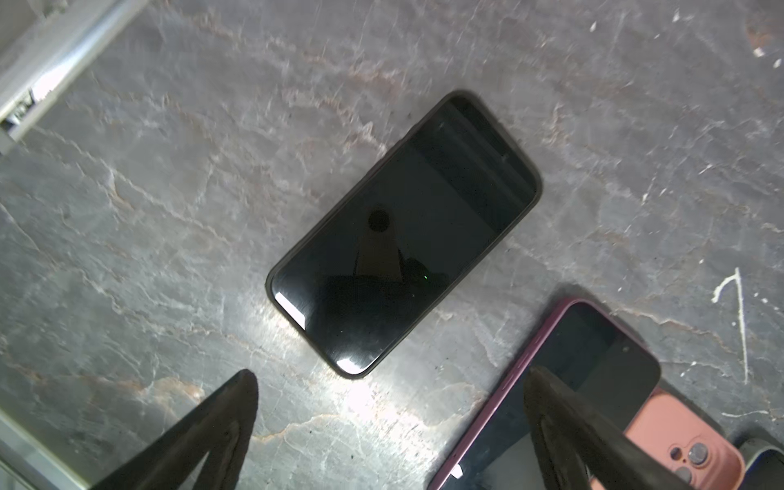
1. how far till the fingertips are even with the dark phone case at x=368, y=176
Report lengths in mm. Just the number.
81
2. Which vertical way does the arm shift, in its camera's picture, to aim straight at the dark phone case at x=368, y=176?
up
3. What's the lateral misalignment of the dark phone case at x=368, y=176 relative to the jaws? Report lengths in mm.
left 10
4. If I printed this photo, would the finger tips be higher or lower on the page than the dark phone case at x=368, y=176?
lower
